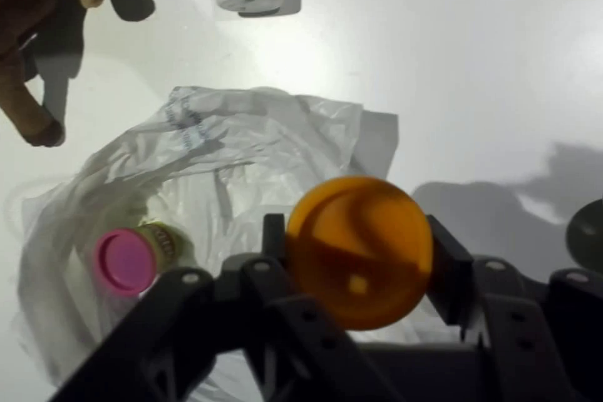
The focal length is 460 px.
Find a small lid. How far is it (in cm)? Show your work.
Pixel: (124, 253)
Edges: (123, 228), (126, 295)
Size in pixels = √((126 − 123)² + (295 − 228)²) = 67 px
Actual size ≈ 5.0 cm
Distance = focal length × actual size / size in pixels = 460 × 5.0 / 67 = 34.3 cm
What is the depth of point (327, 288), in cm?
15.0
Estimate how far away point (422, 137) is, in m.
0.31
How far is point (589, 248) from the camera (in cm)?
28.9
